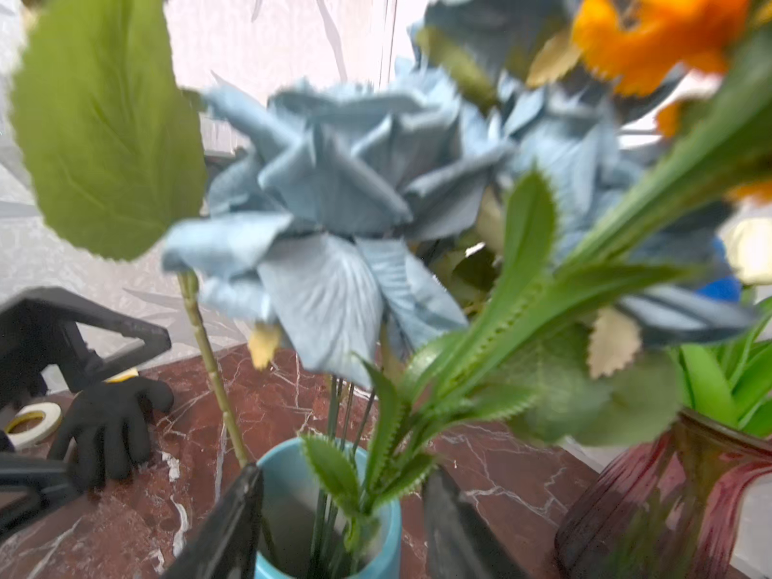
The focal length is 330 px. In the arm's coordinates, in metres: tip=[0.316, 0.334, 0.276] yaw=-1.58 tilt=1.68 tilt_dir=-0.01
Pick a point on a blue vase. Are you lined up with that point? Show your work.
Blue vase: at (291, 487)
Spot straight below the gripper: (342, 476)
Gap right in the image ≈ -0.023 m
Gap up in the image ≈ 0.056 m (as if seen from straight overhead; perspective puts the point's pixel below the landing spot)
Image right, in the arm's axes = (cos(yaw), sin(yaw)) = (cos(-1.58), sin(-1.58)) = (-0.009, -1.000)
Image up, in the arm's axes = (-sin(yaw), cos(yaw)) = (1.000, -0.009)
Move = gap right × image right + gap up × image up = -0.023 × (-0.009, -1.000) + 0.056 × (1.000, -0.009) = (0.056, 0.022) m
Target = tip + move = (0.316, 0.334) + (0.056, 0.022) = (0.372, 0.356) m
Length of the move = √(0.056² + 0.022²) = 0.060 m
Lined up (within 0.02 m)? 0.060 ≥ 0.02, so no
